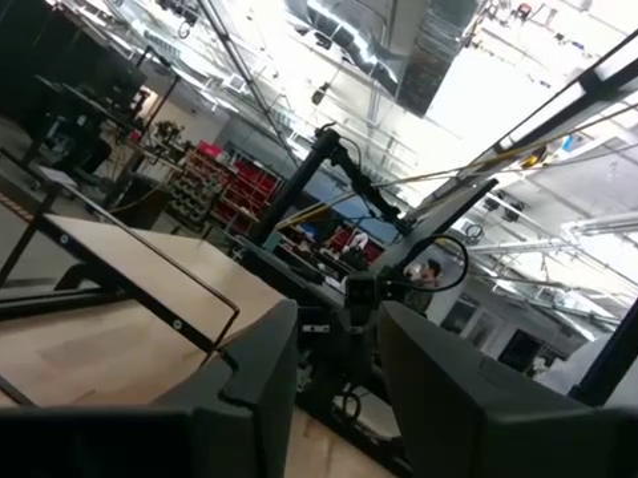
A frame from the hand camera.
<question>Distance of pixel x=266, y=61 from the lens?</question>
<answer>approx. 4.1 m</answer>
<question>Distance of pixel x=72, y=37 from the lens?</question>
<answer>approx. 3.6 m</answer>
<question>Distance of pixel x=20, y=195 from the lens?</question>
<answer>approx. 2.5 m</answer>
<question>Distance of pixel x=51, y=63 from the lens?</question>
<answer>approx. 3.5 m</answer>
